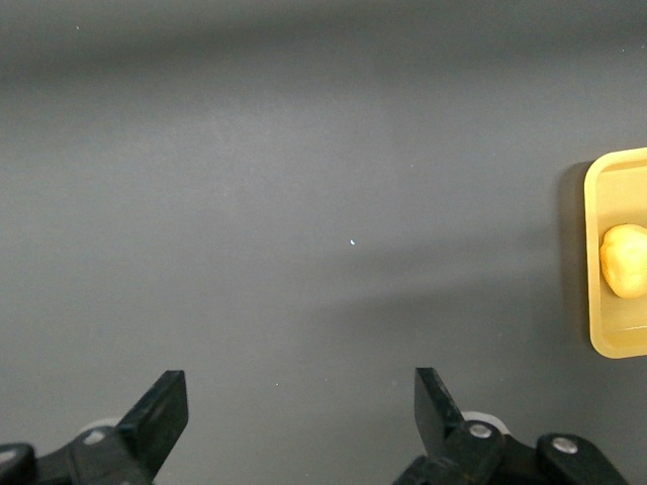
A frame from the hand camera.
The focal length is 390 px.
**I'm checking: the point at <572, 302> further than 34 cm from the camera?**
Yes

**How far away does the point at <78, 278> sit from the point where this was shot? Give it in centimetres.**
I'd estimate 50.9 cm.

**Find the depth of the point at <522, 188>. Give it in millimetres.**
496 mm or so.

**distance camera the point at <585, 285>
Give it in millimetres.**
I'd say 516 mm.

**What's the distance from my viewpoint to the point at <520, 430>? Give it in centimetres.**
54.7 cm or so.

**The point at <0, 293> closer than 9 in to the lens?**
No

